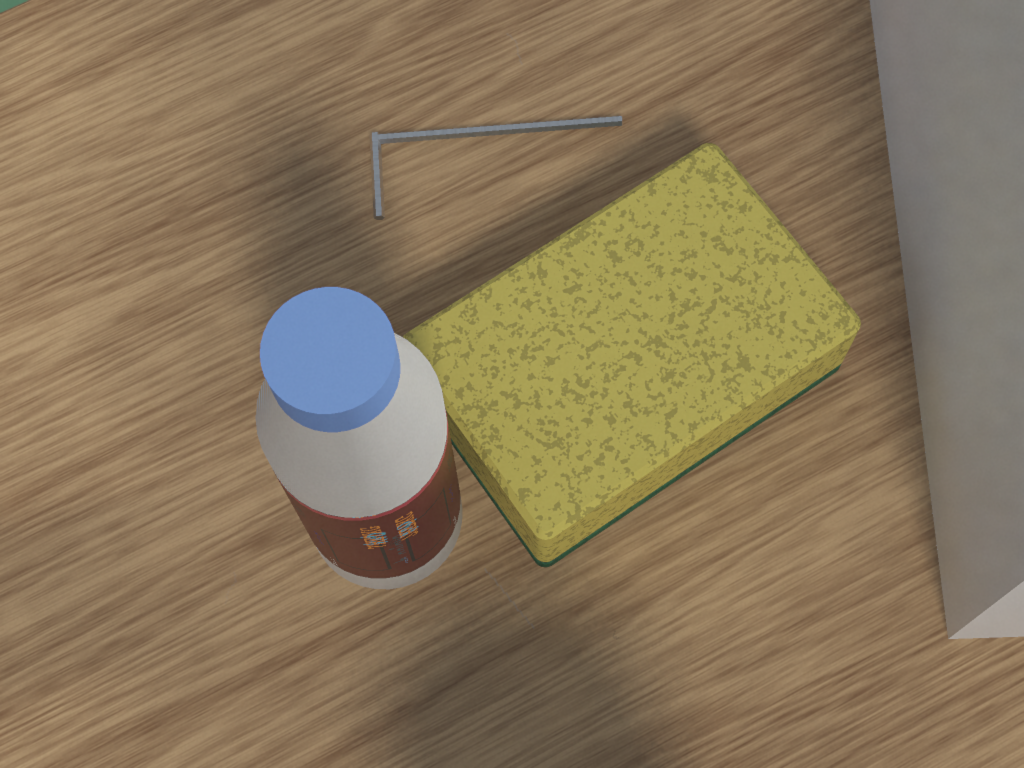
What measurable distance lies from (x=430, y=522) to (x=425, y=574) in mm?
47

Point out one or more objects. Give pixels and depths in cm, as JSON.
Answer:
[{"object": "hex key", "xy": [465, 133], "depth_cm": 52.3}]

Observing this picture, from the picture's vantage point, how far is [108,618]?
474 mm

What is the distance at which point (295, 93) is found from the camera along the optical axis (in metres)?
0.533

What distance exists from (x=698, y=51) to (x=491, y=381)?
15.2cm

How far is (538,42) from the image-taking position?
0.538m

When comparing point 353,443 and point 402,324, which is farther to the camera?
point 402,324

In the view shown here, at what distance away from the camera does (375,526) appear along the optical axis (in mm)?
407

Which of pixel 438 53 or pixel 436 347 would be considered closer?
pixel 436 347

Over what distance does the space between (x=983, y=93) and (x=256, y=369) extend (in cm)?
23.1

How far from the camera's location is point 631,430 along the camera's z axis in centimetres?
45.2

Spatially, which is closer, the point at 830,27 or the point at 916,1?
the point at 916,1

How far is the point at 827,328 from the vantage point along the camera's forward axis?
462 millimetres

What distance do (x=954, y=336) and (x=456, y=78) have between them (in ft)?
0.618

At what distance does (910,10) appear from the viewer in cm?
48.6

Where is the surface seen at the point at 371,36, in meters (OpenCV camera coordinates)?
(-0.048, -0.118, 0.540)

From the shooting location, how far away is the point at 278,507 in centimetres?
48.5

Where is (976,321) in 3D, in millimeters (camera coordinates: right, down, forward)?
(125, -17, 428)
